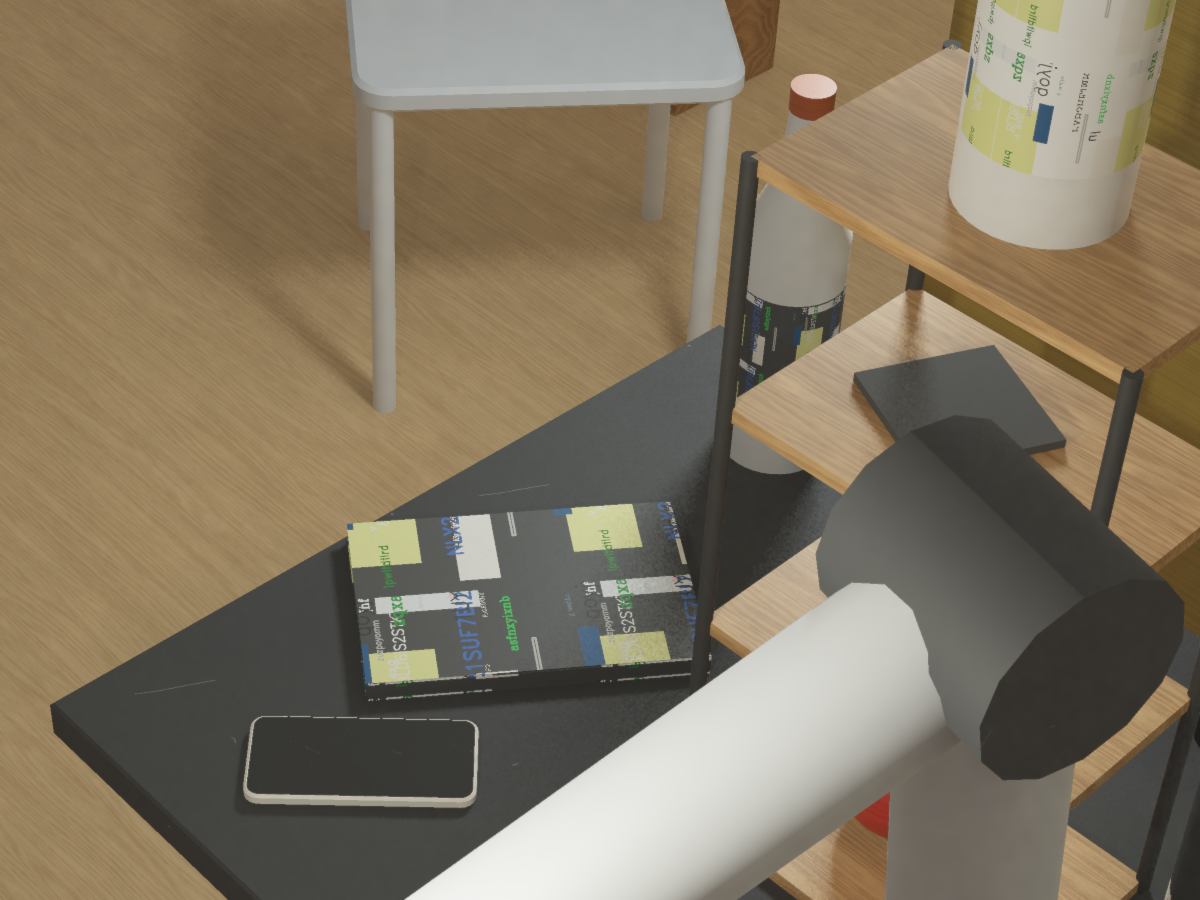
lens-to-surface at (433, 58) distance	9.2ft
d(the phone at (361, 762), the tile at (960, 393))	1.5ft
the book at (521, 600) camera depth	5.5ft
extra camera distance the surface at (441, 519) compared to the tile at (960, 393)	1.2ft
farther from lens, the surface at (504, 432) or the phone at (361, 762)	the surface at (504, 432)
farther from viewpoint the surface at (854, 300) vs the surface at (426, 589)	the surface at (854, 300)
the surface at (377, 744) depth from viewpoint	5.2ft
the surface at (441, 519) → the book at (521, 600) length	0.3ft
